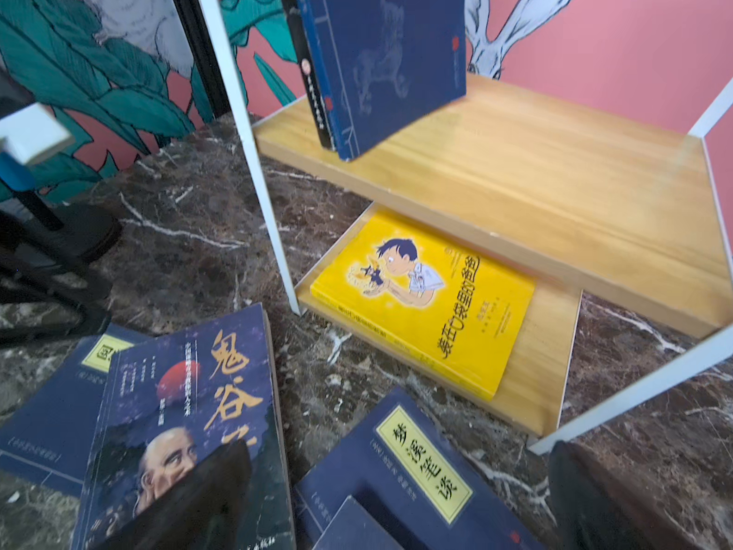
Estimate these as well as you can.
**Which of the top navy book at pixel (386, 43) or the yellow book at pixel (444, 303) survives longer if the picture is cropped downward from its top?**
The yellow book.

**In a depth image where larger numbers mean farther from the camera, which would have the smaller value, the yellow book at pixel (444, 303) or the top navy book at pixel (386, 43)?**
The top navy book.

